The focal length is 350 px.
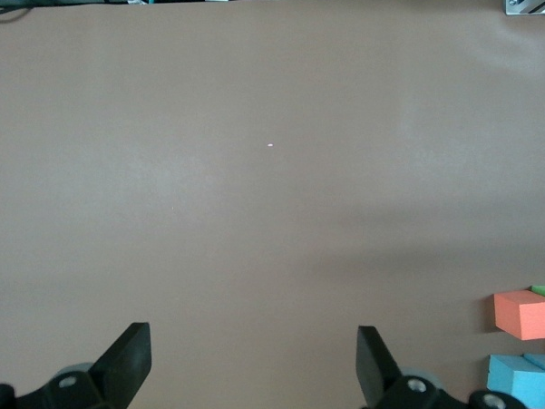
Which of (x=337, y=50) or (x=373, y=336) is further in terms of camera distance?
(x=337, y=50)

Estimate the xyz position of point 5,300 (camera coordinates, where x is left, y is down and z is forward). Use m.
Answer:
(0.456, 0.165, 0.599)

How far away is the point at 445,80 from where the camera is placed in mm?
592

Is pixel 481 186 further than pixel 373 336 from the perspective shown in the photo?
Yes

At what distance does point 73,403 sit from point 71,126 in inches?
23.66

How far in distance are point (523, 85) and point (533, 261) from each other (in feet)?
1.00

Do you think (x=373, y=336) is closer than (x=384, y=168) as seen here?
Yes

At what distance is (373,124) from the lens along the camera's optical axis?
594 millimetres

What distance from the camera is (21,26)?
1.916 ft

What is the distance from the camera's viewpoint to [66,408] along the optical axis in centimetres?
9.0

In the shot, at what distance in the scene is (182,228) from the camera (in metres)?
0.60

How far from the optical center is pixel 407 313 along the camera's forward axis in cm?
60.5

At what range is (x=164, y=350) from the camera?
604 mm

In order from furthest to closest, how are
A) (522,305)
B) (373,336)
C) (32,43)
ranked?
(32,43)
(522,305)
(373,336)

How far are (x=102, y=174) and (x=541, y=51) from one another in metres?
0.77

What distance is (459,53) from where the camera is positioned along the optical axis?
59.1 centimetres

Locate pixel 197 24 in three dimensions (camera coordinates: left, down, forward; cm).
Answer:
(12.5, -29.8, 58.6)

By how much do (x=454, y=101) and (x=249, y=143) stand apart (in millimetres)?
356

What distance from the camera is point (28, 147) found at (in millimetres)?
591

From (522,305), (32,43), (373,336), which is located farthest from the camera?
(32,43)

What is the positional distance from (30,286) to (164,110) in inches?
14.89

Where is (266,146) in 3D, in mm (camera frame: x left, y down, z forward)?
(11, -97, 593)

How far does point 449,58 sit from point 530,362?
1.759ft
